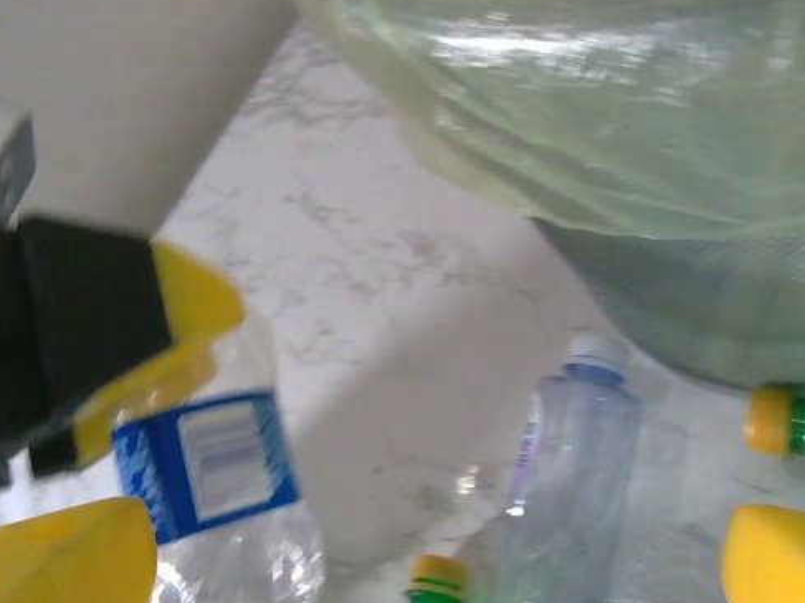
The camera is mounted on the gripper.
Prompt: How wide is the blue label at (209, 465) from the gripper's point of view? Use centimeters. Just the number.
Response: 5.3

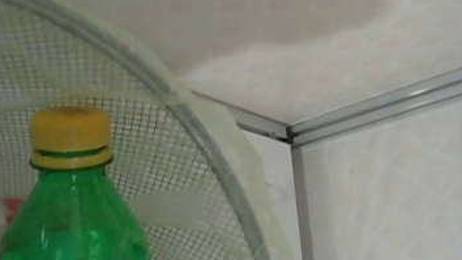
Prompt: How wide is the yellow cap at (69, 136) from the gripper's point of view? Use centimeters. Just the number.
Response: 2.9

